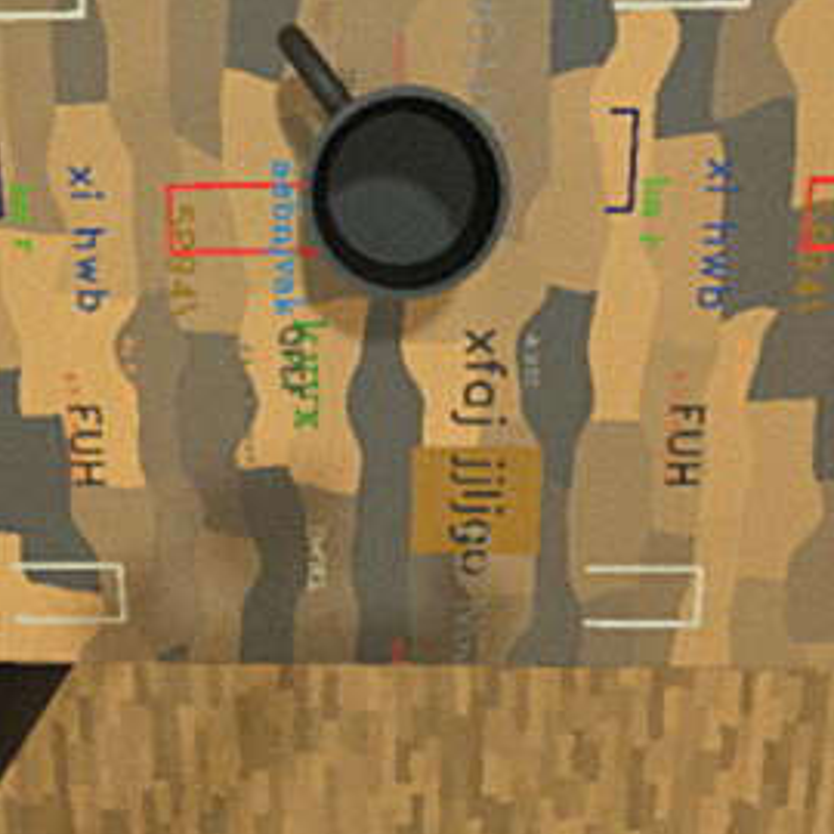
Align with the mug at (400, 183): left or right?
right
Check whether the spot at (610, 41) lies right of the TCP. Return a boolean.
True
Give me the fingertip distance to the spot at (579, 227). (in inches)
14.2
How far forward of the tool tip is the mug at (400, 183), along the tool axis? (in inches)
13.7
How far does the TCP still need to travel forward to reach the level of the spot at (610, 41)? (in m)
0.360
